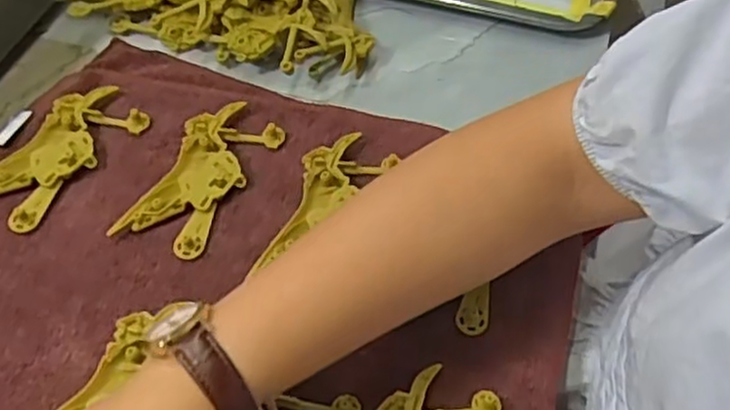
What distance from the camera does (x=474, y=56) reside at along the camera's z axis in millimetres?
486

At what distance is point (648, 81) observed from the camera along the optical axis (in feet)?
0.876

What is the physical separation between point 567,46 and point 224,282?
281 millimetres

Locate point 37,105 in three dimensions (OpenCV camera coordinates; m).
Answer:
(-0.201, -0.063, 0.453)

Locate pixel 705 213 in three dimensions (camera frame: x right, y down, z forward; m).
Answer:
(0.132, 0.003, 0.270)

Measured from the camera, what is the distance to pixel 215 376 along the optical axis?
0.275m

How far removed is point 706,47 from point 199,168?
280 mm

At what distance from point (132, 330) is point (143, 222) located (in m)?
0.066

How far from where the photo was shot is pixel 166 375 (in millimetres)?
275

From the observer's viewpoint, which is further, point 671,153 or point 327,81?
point 327,81

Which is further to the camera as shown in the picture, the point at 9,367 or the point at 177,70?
the point at 177,70

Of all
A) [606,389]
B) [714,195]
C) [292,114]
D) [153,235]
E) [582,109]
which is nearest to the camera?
[714,195]

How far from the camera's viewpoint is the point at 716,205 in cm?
26.6

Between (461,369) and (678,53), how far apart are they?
7.19 inches

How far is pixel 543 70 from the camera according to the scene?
485mm

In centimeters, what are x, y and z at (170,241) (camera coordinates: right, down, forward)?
(-10.6, 1.9, 40.5)

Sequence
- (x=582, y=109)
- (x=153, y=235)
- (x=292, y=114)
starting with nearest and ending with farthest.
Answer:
(x=582, y=109) → (x=153, y=235) → (x=292, y=114)

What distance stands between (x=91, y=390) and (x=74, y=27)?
0.269 m

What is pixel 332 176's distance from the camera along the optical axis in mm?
416

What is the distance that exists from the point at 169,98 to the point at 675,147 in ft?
1.027

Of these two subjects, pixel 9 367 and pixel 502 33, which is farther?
pixel 502 33

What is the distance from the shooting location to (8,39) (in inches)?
18.91

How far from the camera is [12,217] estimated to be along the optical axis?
407mm
